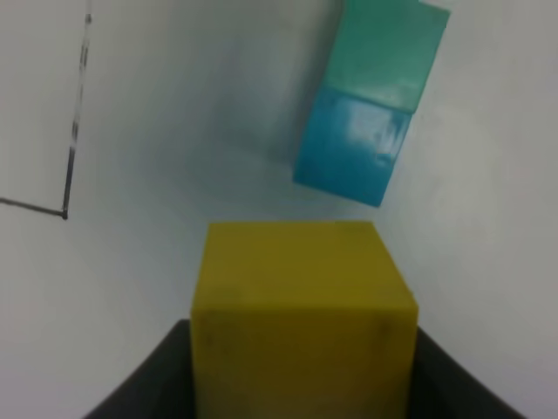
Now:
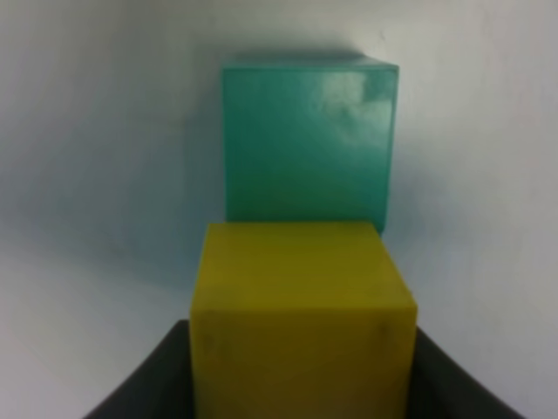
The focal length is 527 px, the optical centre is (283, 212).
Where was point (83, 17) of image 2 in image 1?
out of view
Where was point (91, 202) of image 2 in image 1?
[222, 76]
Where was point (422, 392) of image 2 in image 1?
on the gripper
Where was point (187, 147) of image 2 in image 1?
[296, 53]
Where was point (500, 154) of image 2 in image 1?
[501, 109]
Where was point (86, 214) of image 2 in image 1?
[216, 84]
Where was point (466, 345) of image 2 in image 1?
[449, 250]
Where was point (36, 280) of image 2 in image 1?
[166, 123]
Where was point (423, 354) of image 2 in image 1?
on the gripper
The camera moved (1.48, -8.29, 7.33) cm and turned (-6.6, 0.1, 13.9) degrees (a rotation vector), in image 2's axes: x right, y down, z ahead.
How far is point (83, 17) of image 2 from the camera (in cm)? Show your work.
In image 1: out of view, so can't triangulate
Estimated depth: about 15.6 cm
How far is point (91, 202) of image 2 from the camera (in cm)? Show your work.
In image 1: (222, 76)
Lens distortion: small
Without the rotation = (222, 76) rotated by (6.6, -0.1, -13.9) degrees = (179, 29)
Disparity in y = 29 - 202 = -173 px
Pixels from centre = 29 - 212 = -183 px
Depth = (focal length * move down - pixels from centre * move ahead) / disparity = (527 * (-8.29) - (-183) * 7.33) / (-173) = (-4368.83 - (-1341.39)) / (-173) = -3027.44 / (-173) = 17.5 cm
